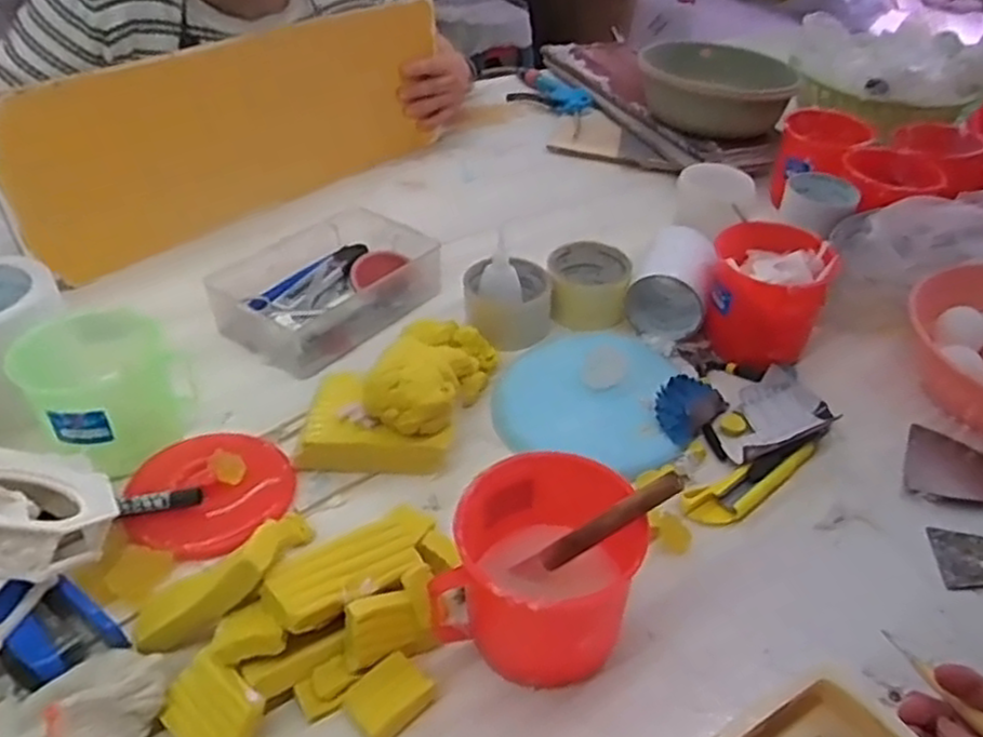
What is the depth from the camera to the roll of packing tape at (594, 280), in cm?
81.7
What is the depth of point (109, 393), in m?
0.560
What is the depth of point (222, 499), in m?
0.586
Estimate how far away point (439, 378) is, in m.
0.639
